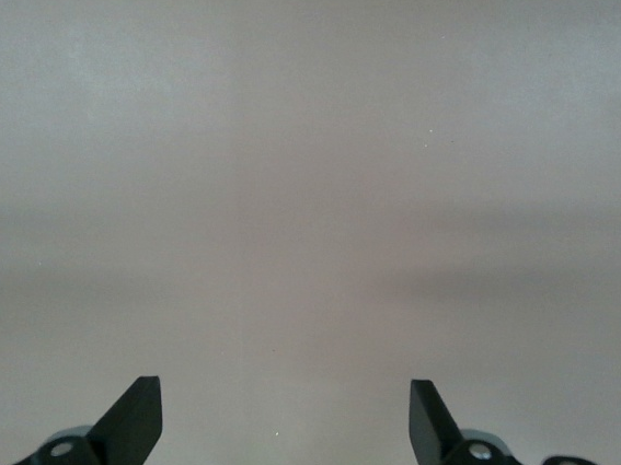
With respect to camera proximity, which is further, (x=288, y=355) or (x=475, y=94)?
(x=288, y=355)

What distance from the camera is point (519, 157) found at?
0.537 meters

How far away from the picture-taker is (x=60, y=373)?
24.66 inches

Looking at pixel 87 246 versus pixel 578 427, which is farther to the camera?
pixel 578 427

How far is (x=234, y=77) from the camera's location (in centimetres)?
52.2

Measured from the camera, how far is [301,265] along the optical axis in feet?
1.896

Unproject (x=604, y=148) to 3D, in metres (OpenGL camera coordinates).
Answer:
(0.375, 0.108, -0.532)

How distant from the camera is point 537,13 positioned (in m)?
0.497

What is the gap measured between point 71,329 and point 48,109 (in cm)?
30.4

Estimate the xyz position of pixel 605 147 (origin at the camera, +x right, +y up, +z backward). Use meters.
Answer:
(0.376, 0.109, -0.531)

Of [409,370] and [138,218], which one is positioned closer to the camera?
[138,218]

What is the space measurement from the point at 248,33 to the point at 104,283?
1.262ft

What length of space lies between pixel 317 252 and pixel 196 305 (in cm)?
18.6

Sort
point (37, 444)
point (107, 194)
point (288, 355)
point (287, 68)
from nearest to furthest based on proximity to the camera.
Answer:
1. point (287, 68)
2. point (107, 194)
3. point (288, 355)
4. point (37, 444)

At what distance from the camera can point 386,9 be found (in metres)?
0.499

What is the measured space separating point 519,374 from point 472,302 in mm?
139

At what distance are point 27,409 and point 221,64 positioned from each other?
58.7cm

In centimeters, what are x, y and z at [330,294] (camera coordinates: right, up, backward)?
(2.7, -8.7, -58.8)

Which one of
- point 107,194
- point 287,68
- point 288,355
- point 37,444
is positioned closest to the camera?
point 287,68

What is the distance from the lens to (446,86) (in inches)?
20.43

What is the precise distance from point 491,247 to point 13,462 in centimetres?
79.3

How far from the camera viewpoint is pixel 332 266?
577 mm

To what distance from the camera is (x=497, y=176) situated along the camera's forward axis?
54.4cm
